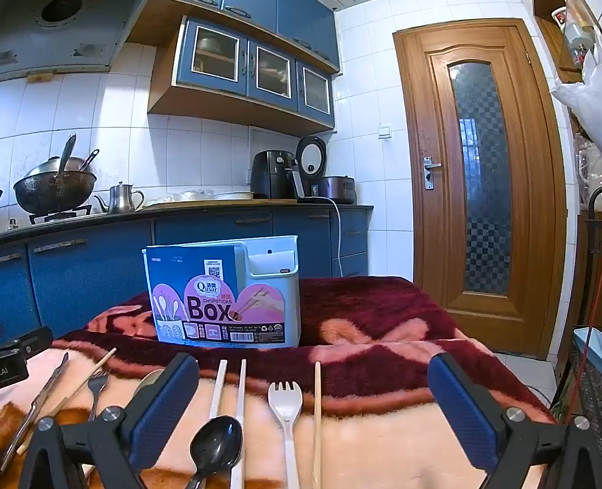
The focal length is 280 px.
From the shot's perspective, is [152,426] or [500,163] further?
[500,163]

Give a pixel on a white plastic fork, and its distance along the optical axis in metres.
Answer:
(287, 419), 0.163 metres

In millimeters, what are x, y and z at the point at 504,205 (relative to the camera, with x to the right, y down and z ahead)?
(1017, -230, 1124)

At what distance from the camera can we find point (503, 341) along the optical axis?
113.7 centimetres

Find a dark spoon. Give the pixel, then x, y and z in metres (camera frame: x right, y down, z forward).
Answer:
[216,448], at (-0.049, 0.113, 0.120)

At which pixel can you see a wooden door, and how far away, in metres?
(484,178), 1.175 metres

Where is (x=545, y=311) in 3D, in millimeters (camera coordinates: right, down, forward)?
(1248, 301, 978)

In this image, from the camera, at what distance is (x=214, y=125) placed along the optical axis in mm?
1392

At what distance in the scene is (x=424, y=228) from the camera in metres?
1.41

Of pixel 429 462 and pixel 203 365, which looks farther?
pixel 203 365

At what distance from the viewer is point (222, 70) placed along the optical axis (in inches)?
41.70

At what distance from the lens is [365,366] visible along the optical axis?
0.760ft

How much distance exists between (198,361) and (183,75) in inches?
44.45

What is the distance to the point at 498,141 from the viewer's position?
1095mm

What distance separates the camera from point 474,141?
117.6 cm

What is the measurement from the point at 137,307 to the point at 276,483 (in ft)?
1.45

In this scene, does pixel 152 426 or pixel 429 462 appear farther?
pixel 429 462

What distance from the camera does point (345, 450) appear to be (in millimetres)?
131

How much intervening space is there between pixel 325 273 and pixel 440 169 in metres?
0.83

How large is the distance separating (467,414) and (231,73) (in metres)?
1.39

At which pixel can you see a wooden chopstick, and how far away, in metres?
(317,442), 0.141 metres
